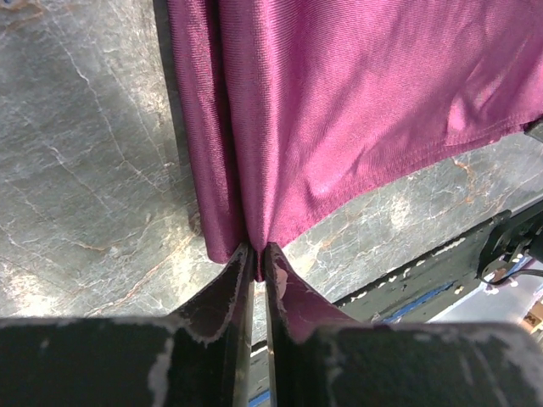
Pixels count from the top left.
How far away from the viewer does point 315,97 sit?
14.6 centimeters.

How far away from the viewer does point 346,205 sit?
20.3 centimeters.

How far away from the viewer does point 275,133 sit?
13.6 centimeters.

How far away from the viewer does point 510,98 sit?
23.0 centimeters.

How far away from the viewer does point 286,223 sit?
17.2 centimeters.

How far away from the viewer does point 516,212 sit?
38.0 centimeters.

